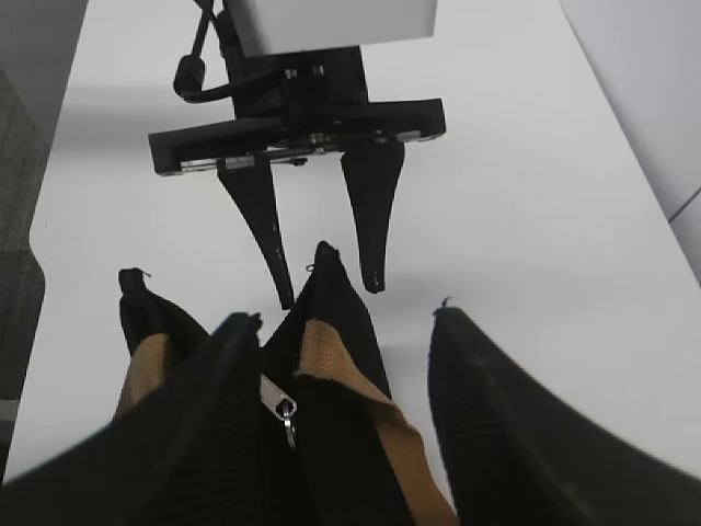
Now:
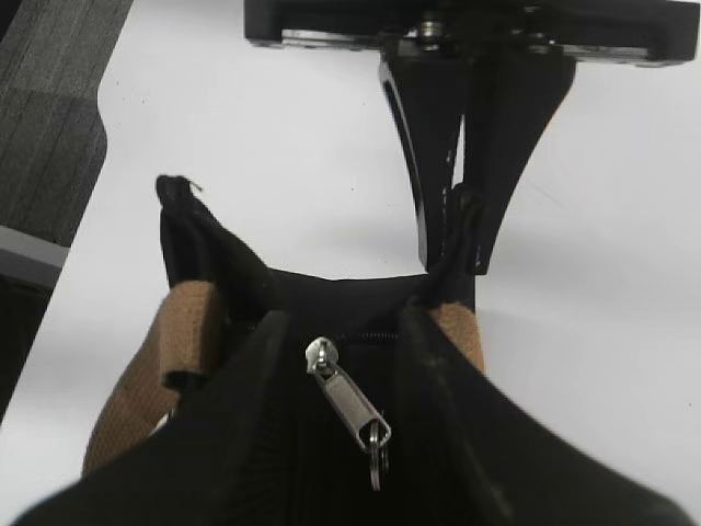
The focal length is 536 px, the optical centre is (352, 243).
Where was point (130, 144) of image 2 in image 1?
[66, 273]
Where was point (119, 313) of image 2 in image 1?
[79, 421]
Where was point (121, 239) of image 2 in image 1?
[70, 356]
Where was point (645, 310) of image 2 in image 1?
[516, 313]
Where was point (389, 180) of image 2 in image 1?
[295, 256]
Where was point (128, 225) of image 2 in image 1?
[75, 343]
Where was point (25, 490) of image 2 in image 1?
out of view
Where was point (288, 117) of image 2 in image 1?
[201, 223]
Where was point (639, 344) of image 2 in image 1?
[517, 341]
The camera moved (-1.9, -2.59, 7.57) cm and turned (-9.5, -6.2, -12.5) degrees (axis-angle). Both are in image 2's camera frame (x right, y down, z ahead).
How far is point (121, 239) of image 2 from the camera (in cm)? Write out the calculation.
Match in image 1: (70, 356)
Lens distortion: small
Without the rotation = (70, 356) rotated by (9.5, 6.2, 12.5) degrees = (136, 209)
Parallax in y = 209 - 239 = -30 px
Pixels from centre = 209 - 243 = -34 px
Depth = (focal length * move down - pixels from centre * move ahead) / parallax = (536 * (-2.59) - (-34) * 7.57) / (-30) = (-1388.24 - (-257.38)) / (-30) = -1130.86 / (-30) = 37.7 cm
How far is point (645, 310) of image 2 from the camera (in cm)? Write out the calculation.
Match in image 1: (516, 313)
Lens distortion: small
Without the rotation = (516, 313) rotated by (9.5, 6.2, 12.5) degrees = (569, 266)
Parallax in x = 569 - 645 = -76 px
Pixels from centre = 569 - 352 = 217 px
Depth = (focal length * move right - pixels from centre * move ahead) / parallax = (536 * (-1.9) - 217 * 7.57) / (-76) = (-1018.4 - 1642.69) / (-76) = -2661.09 / (-76) = 35.0 cm
